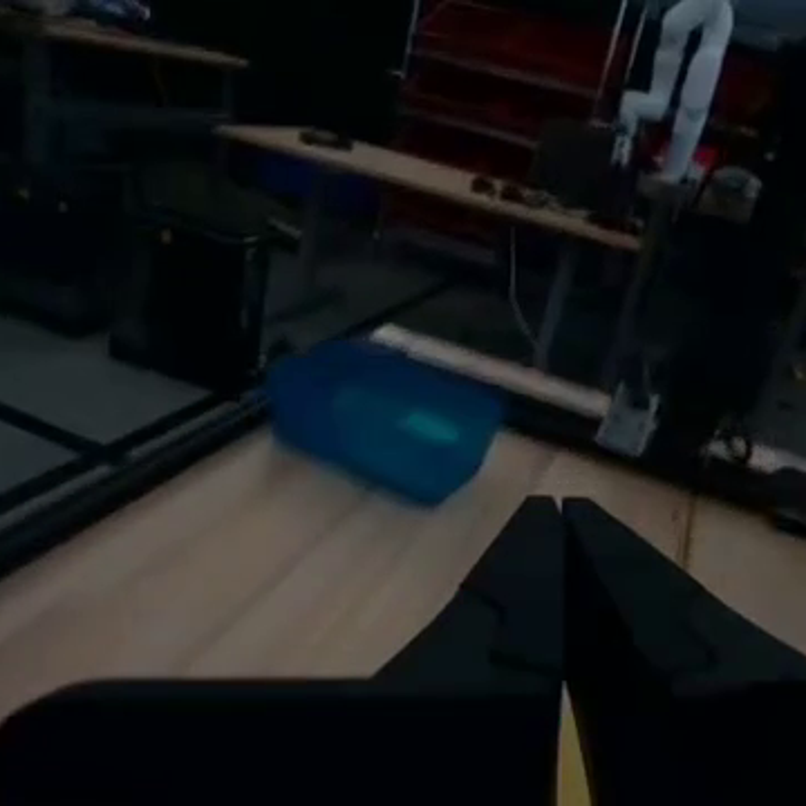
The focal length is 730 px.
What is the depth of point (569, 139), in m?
2.973
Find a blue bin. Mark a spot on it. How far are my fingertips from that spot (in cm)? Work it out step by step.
Where the fingertips would meet: pixel (562, 536), depth ≈ 11.0 cm
Blue bin: pixel (397, 395), depth ≈ 69.4 cm
Ahead = object depth − fingertip depth = 69.4 − 11.0 = 58.4 cm
Right of the fingertips ≈ -10.4 cm
Down from the fingertips ≈ -3.3 cm
Total distance = √(ahead² + right² + down²) = √(58.4² + (-10.4)² + (-3.3)²) = 59.4 cm
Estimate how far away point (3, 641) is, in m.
0.384
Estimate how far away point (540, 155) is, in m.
3.042
